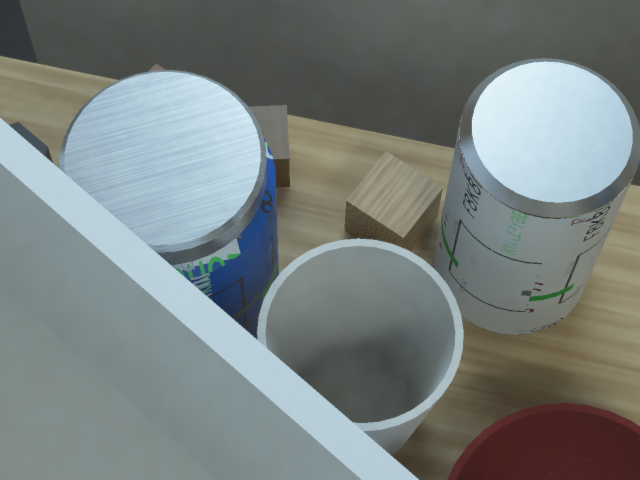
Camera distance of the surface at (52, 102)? approximately 26.8 inches
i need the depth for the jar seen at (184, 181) approximately 20.7 inches
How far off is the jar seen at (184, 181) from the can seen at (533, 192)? approximately 4.8 inches
